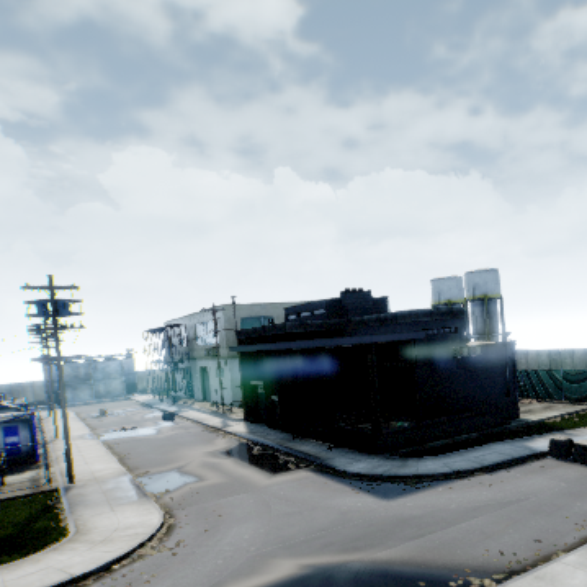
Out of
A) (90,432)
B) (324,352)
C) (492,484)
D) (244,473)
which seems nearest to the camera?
(492,484)

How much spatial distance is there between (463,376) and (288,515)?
1522cm

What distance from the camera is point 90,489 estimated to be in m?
24.3

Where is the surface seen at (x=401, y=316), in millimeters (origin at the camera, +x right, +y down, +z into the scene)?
(6092, 1414, 28740)

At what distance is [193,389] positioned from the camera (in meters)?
64.2

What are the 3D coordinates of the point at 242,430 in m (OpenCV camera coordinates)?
(-3.43, 9.83, 36.66)

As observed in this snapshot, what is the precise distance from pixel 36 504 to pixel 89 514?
157 inches

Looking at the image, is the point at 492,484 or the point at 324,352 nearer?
the point at 492,484

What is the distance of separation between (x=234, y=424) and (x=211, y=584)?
27254 millimetres

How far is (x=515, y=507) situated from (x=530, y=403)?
864 inches

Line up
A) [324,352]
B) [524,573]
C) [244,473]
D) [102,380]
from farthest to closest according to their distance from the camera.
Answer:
[102,380]
[324,352]
[244,473]
[524,573]

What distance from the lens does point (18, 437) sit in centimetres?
3230

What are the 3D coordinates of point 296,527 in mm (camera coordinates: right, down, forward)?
(111, 7765, 16582)

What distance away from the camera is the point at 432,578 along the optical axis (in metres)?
11.8

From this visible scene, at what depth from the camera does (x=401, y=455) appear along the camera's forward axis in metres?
24.8

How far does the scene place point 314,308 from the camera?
37.1 m

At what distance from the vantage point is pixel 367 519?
649 inches

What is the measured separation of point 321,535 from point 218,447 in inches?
704

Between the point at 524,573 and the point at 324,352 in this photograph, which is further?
the point at 324,352

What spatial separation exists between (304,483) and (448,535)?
28.7ft

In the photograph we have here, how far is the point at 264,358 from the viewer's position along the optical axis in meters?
37.0

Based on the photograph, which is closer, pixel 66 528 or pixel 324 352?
pixel 66 528

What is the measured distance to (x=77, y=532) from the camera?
60.3ft
